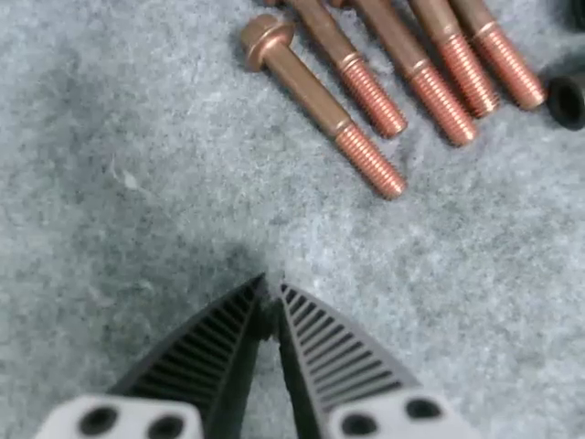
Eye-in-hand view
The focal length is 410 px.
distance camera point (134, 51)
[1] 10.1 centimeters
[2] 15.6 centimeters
[2]
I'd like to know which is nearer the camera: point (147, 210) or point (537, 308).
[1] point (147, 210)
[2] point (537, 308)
[2]
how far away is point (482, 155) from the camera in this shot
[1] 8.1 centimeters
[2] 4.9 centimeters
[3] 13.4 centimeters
[3]
